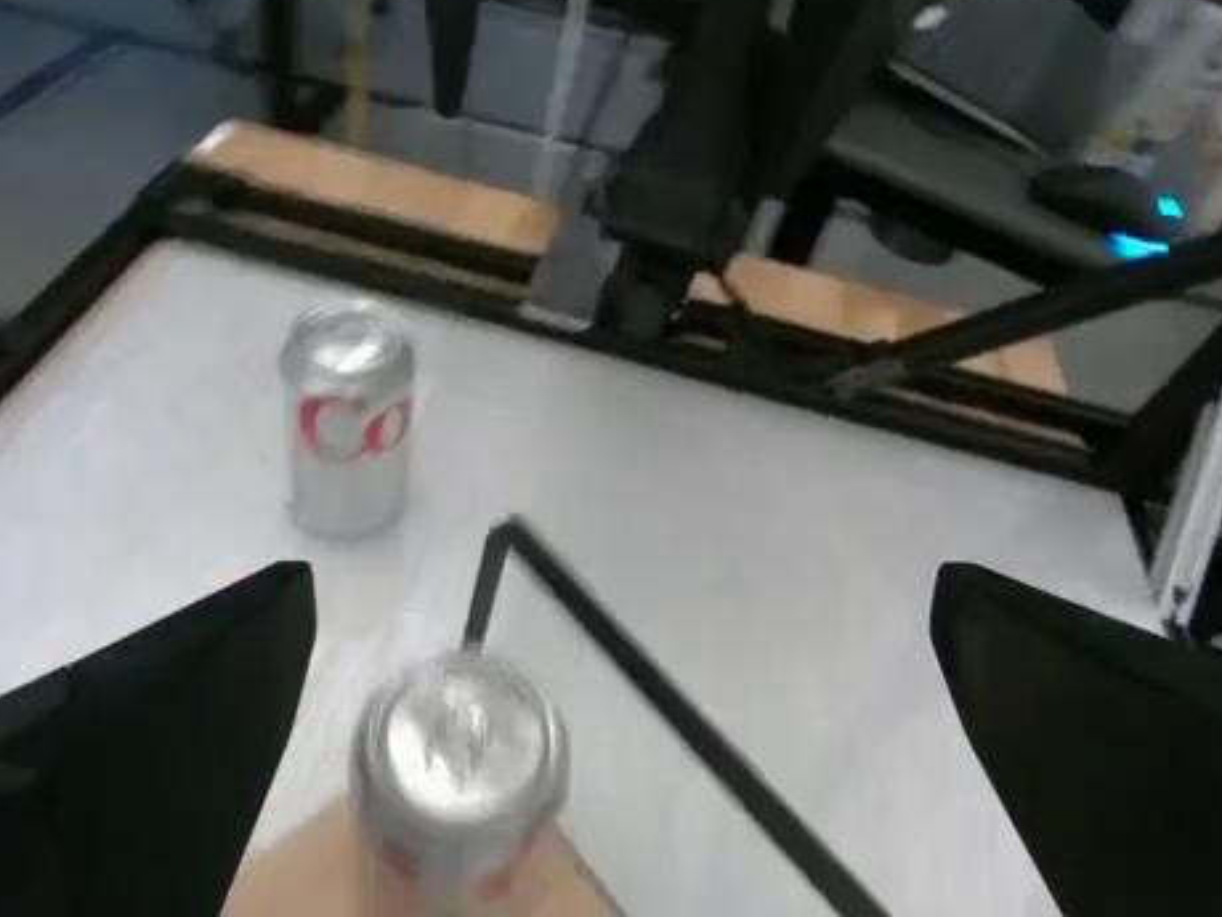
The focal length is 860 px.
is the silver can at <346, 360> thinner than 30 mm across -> no
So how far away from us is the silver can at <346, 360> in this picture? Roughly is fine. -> I'd estimate 16 in.
